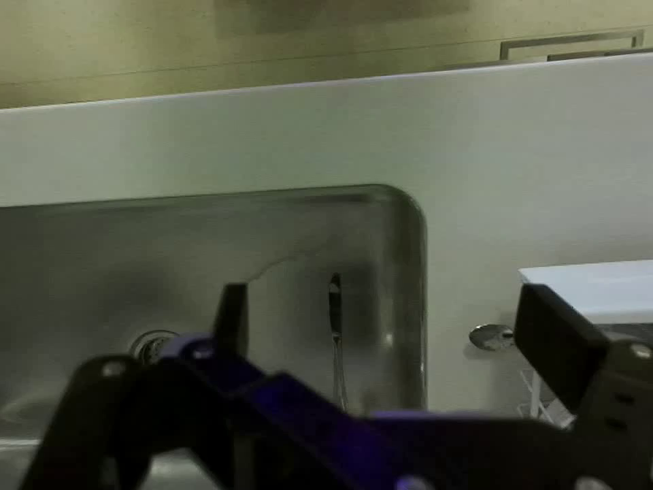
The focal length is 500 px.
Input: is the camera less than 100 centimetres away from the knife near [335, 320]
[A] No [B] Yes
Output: B
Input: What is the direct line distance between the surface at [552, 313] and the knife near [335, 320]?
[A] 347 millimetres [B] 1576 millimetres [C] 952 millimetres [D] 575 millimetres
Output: D
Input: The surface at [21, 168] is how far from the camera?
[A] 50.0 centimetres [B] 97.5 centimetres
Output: A
